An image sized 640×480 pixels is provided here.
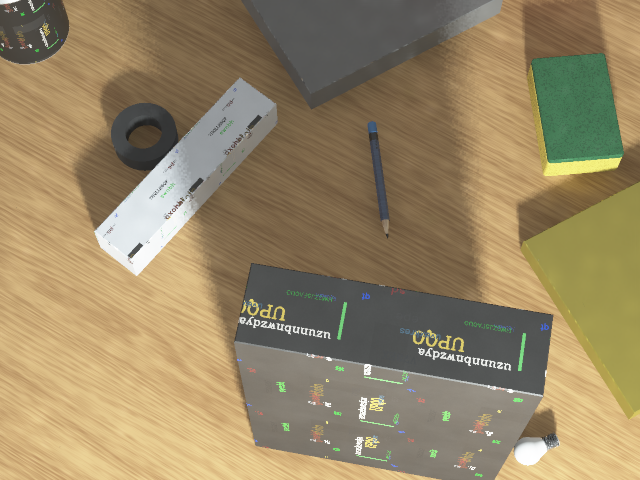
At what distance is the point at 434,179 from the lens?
115.6 cm

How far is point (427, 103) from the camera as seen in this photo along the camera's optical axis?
46.59 inches

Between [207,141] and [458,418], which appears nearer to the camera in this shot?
[458,418]

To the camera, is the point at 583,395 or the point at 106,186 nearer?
the point at 583,395

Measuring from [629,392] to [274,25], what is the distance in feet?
1.446

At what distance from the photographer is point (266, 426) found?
0.998 m

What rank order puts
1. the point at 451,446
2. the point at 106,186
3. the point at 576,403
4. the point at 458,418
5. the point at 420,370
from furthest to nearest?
the point at 106,186 > the point at 576,403 > the point at 451,446 > the point at 458,418 > the point at 420,370

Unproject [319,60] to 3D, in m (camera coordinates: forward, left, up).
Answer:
(1.165, 0.000, 0.158)

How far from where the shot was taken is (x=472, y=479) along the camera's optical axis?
103.6cm

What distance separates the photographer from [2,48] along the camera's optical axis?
3.854 ft

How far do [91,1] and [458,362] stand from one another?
59.1cm

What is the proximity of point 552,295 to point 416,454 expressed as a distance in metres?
0.202

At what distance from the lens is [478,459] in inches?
38.27

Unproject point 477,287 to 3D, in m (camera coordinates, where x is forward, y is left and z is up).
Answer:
(1.119, -0.133, -0.040)

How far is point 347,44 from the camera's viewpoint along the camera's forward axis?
46.10 inches

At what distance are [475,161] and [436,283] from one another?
120 millimetres

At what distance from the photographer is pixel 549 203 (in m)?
1.147
